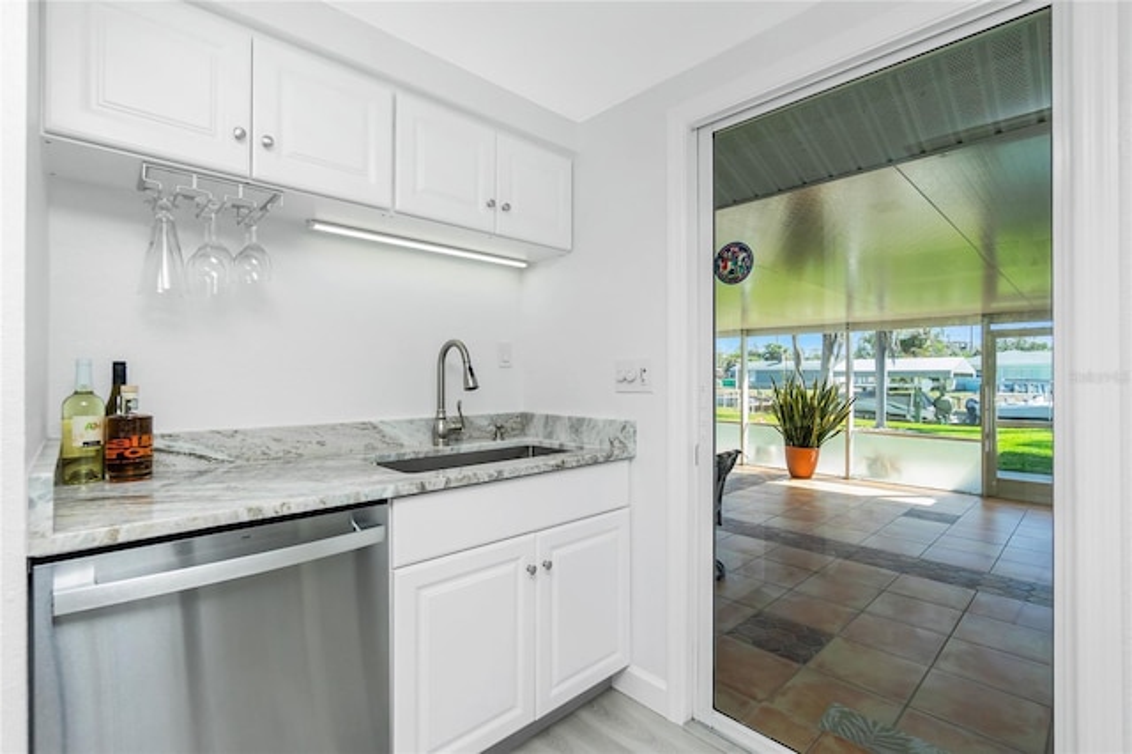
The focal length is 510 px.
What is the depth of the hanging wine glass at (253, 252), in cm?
152.4
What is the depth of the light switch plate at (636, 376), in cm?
201.4
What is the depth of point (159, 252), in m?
1.394
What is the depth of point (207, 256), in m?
1.459
